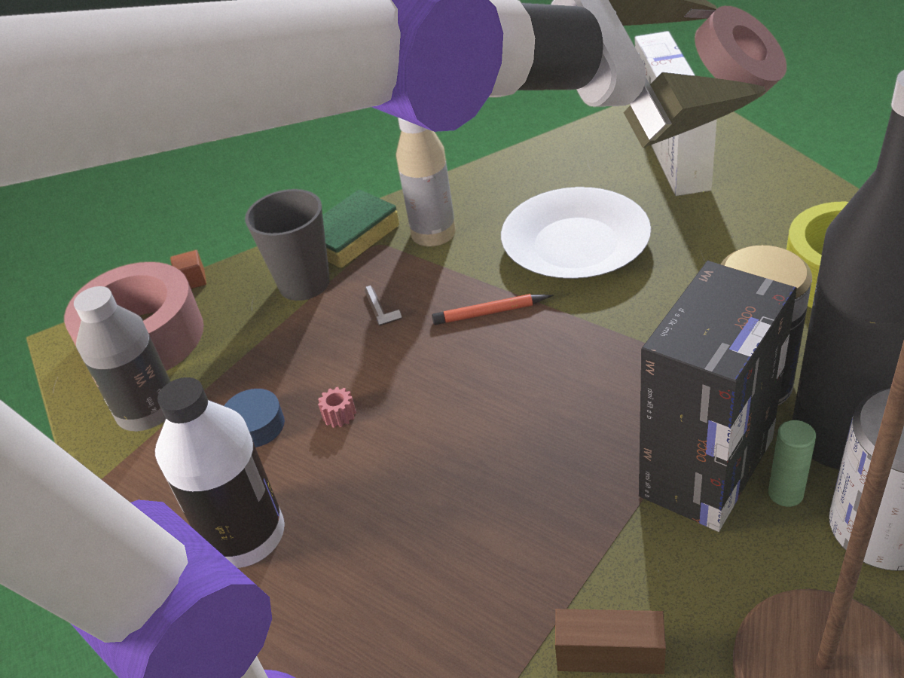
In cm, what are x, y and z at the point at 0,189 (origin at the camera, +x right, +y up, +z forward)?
(-141.4, 46.8, 301.9)

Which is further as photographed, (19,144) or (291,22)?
(291,22)

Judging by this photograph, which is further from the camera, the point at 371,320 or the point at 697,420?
the point at 371,320

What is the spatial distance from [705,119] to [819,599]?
0.324 metres

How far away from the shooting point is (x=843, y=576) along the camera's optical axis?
0.531 meters

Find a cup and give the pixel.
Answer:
[294, 248]

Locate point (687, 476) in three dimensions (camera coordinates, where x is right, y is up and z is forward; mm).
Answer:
(164, -96, 673)

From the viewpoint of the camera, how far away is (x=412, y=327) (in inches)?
35.17

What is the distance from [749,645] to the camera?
2.013 ft

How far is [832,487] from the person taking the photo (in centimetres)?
71.0

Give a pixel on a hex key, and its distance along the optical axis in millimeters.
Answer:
[379, 308], 906 millimeters

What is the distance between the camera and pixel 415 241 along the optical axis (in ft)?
3.239

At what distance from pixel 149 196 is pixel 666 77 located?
2.526 m

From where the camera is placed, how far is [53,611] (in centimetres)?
41.5

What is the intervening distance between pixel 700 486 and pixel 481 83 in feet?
1.065

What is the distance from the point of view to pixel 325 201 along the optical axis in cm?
275.1

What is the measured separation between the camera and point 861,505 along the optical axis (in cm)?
48.9

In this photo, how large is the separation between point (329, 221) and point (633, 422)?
39.3 centimetres

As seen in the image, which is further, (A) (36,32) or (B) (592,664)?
(B) (592,664)
